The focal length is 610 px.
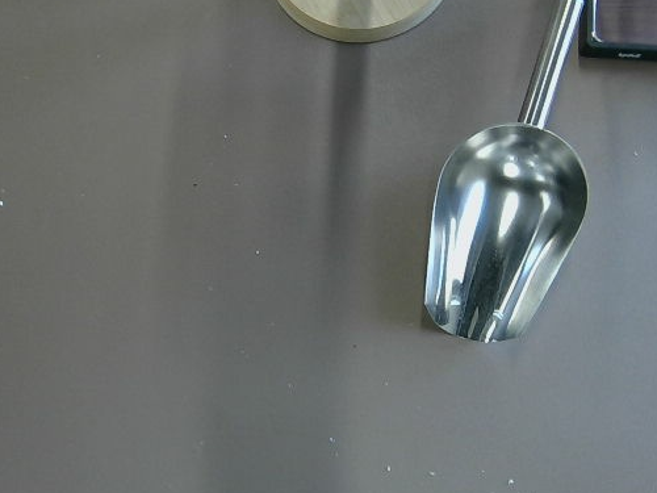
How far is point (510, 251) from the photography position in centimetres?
40.8

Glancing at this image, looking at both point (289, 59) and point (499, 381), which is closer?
point (499, 381)

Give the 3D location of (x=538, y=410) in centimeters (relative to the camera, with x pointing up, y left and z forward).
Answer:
(-11.1, -14.1, 41.1)

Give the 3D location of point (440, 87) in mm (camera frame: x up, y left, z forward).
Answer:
(119, -84, 454)

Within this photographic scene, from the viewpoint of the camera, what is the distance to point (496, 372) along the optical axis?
0.417 metres

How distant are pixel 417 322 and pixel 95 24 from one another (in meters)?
0.343

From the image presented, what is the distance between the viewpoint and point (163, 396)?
42.8cm

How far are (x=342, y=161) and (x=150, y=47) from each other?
0.178 metres

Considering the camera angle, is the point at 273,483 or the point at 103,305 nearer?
the point at 273,483

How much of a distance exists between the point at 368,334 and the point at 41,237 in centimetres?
25.3

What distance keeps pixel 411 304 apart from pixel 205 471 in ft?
0.598

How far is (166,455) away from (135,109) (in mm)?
256

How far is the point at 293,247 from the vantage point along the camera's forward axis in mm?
441

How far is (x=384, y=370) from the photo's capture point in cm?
42.2

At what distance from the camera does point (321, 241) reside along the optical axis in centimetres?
44.0

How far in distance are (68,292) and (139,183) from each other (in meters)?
0.095

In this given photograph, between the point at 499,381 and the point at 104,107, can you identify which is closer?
the point at 499,381

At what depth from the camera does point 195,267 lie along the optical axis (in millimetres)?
443

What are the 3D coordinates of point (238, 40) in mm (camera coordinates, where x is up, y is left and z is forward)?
(161, 70, 471)

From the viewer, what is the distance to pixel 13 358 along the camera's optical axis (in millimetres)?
440

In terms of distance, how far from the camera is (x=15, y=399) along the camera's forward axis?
0.435 m
